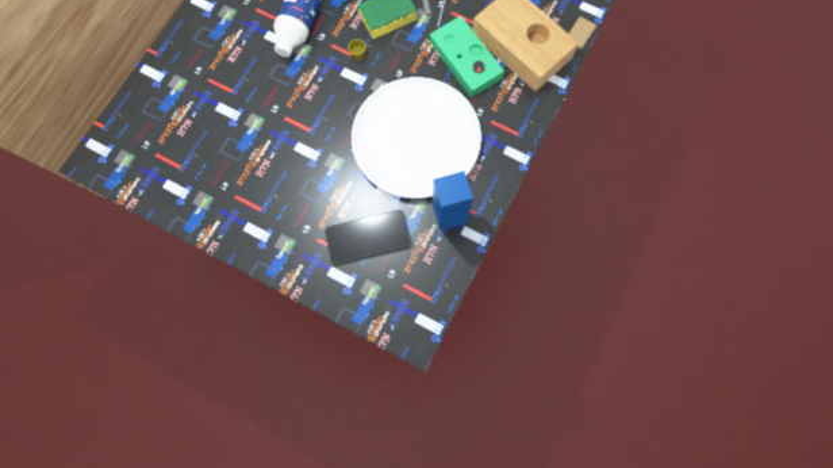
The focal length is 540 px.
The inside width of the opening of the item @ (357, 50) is 2.9cm.
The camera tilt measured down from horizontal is 77 degrees.
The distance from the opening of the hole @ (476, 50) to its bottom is 1.0cm.
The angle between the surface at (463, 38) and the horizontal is 0 degrees.
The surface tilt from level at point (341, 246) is 0 degrees.
